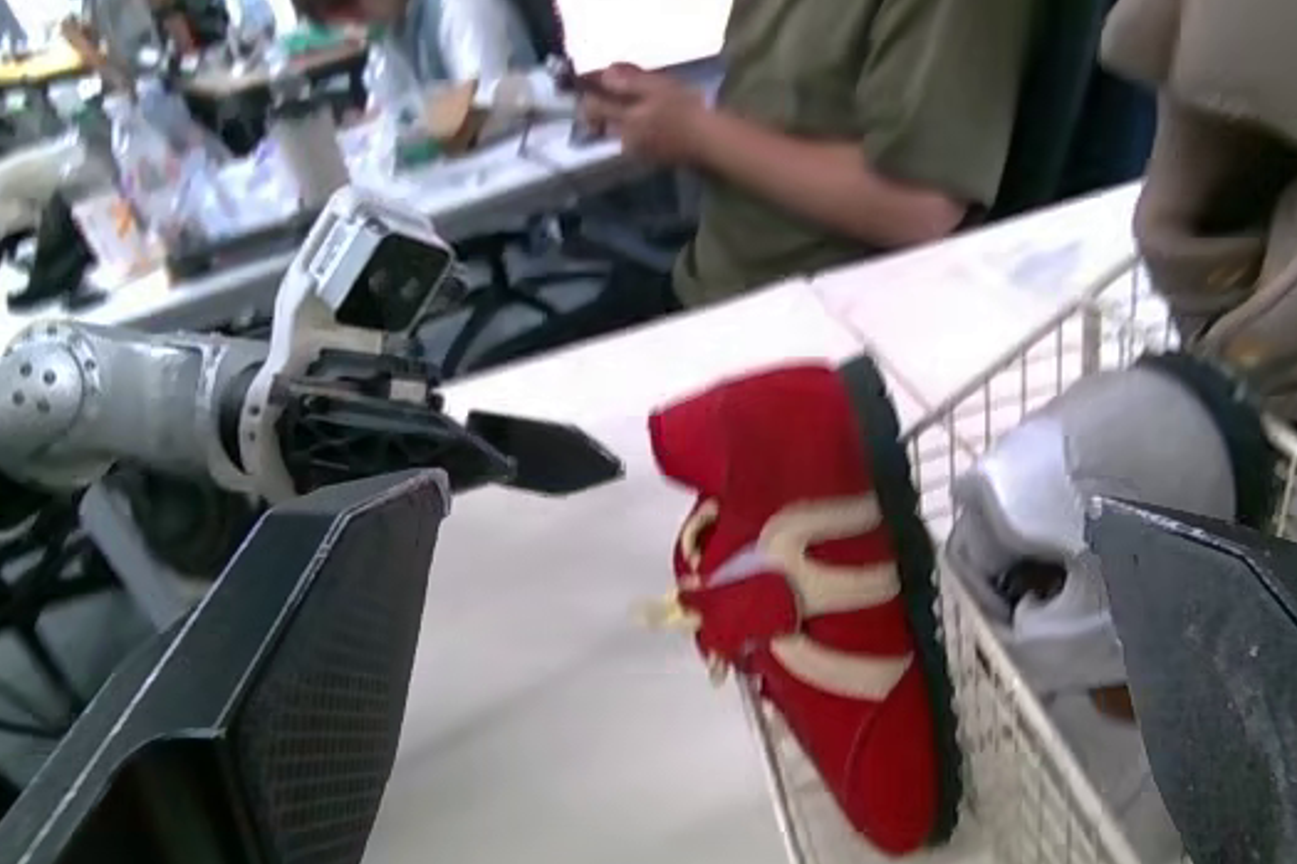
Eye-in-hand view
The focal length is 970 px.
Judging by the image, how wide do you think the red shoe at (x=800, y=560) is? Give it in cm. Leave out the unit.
6.5
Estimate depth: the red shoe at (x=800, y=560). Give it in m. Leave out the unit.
0.254
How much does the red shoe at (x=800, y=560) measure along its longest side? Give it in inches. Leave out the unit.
4.9
